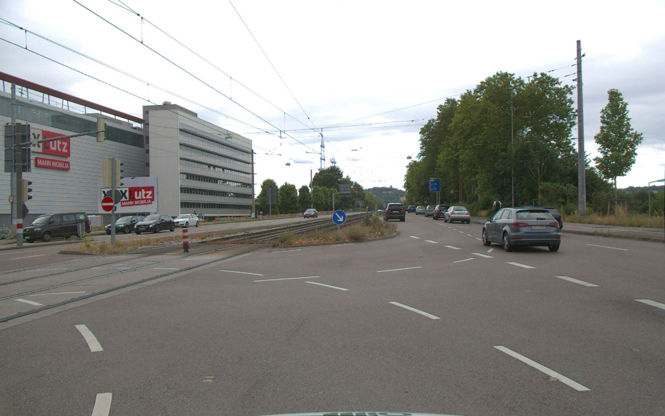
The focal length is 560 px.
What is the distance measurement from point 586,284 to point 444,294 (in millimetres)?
3066

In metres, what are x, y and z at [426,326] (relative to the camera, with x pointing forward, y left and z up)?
(7.10, -1.13, -1.47)

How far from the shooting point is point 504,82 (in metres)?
55.4

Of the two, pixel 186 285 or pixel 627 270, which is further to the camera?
pixel 627 270

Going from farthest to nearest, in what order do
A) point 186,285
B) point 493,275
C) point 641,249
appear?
point 641,249 > point 493,275 > point 186,285

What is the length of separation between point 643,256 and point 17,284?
633 inches

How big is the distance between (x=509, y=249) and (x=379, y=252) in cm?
434

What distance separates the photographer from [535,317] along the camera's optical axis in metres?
7.59

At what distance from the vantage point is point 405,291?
9.95 m

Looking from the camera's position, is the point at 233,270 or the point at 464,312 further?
the point at 233,270

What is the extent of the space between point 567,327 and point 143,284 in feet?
26.0

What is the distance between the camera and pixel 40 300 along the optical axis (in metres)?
9.52

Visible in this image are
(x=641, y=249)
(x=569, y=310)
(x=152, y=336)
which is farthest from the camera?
(x=641, y=249)

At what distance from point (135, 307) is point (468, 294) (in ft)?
17.8

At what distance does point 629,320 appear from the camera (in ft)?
24.3

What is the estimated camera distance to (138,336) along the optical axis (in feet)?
21.9

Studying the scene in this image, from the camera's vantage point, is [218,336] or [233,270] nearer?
[218,336]

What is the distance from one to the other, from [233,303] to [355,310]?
2.11 meters

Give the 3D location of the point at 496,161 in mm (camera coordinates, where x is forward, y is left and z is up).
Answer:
(57945, -16446, 4316)

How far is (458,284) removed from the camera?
1078cm

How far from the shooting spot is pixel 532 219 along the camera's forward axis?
17.6m

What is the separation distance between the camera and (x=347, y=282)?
36.5 ft

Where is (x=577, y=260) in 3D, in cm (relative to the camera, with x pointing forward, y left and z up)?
(1500, -642, -142)
